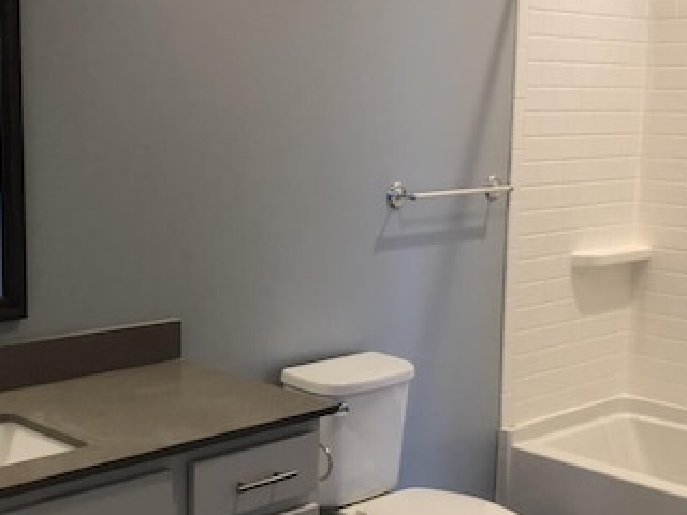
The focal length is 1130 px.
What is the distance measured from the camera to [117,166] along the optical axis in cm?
250

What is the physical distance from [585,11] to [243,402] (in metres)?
2.02

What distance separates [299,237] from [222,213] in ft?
0.88

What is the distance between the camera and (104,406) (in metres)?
2.24

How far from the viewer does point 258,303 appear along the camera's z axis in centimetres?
285

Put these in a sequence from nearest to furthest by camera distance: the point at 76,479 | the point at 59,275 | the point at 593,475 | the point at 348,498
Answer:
the point at 76,479 → the point at 59,275 → the point at 348,498 → the point at 593,475

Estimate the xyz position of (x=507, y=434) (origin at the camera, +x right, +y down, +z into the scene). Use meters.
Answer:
(0.52, 0.56, 3.62)

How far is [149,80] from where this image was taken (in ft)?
8.31

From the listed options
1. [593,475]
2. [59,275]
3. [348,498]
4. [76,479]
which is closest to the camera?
[76,479]

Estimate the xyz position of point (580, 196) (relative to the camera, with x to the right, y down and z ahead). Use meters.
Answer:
(0.77, -0.20, 3.78)

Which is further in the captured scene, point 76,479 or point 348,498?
point 348,498

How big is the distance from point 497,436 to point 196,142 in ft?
5.02

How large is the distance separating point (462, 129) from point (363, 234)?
1.63 feet

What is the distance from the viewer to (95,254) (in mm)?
2480

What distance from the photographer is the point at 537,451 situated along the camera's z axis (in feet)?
11.7

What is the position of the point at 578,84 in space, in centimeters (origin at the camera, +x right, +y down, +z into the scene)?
(75, -55, 371)

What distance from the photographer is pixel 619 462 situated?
3.96m

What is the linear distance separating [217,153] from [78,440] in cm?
92

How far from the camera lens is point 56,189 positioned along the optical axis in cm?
239

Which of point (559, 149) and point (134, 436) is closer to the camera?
point (134, 436)

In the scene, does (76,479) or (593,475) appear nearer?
(76,479)

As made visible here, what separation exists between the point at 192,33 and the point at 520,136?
4.20ft

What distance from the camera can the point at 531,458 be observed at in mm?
3577
